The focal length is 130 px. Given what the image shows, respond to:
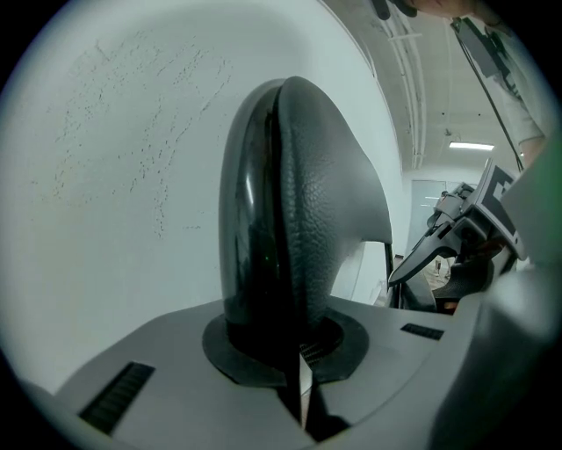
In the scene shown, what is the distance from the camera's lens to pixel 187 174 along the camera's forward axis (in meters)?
0.088

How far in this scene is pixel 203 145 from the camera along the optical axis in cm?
9.0
